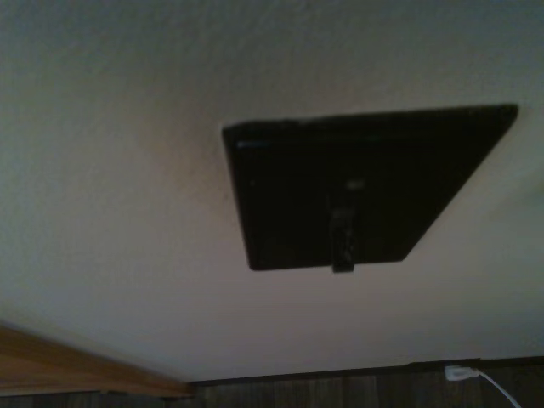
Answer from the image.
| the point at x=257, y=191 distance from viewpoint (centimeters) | 15.6 |
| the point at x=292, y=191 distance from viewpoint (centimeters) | 15.6 |
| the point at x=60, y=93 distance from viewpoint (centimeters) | 11.4 |
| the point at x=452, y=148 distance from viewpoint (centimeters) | 13.6 |
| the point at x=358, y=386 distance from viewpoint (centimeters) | 104.9 |
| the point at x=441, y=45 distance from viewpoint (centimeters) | 10.7 |
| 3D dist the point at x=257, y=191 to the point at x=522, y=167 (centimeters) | 8.1 |
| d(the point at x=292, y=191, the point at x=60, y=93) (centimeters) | 7.1 |
